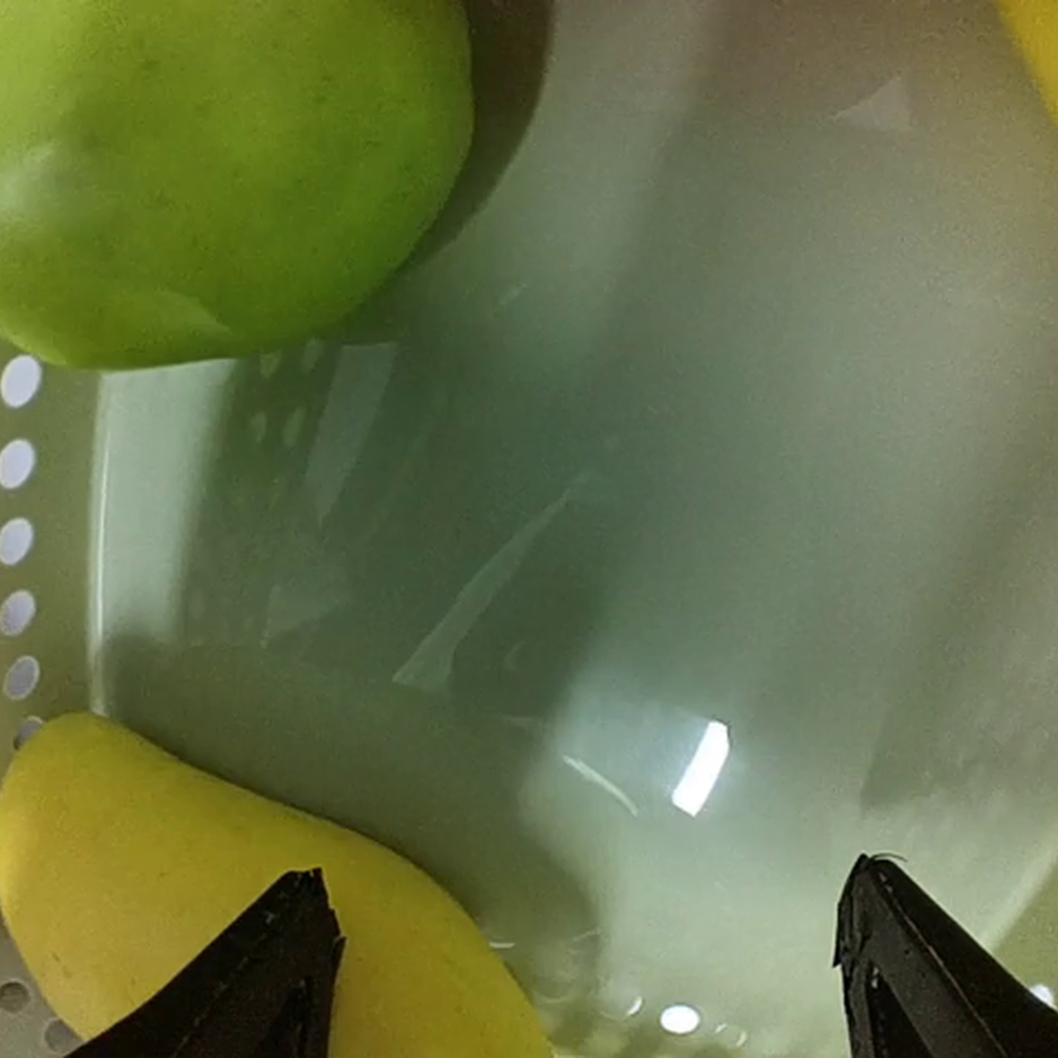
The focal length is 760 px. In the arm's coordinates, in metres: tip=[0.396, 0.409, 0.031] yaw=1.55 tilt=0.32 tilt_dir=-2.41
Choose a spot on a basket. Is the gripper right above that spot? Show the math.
Basket: at (807, 494)
Spot straight below the gripper: (624, 795)
Error right in the picture: about 0.026 m
Error up in the picture: about 0.053 m
Picture right, in the arm's axes = (cos(yaw), sin(yaw)) = (cos(1.55), sin(1.55)) = (0.021, 1.000)
Picture up, in the arm's axes = (-sin(yaw), cos(yaw)) = (-1.000, 0.021)
Move = error right * picture right + error up * picture up = 0.026 * (0.021, 1.000) + 0.053 * (-1.000, 0.021) = (-0.052, 0.027) m
Target = tip + move = (0.396, 0.409) + (-0.052, 0.027) = (0.344, 0.436) m
Distance to move = sqrt((-0.052)^2 + 0.027^2) = 0.059 m
Lined up (within 0.02 m)? 0.059 >= 0.02, so no
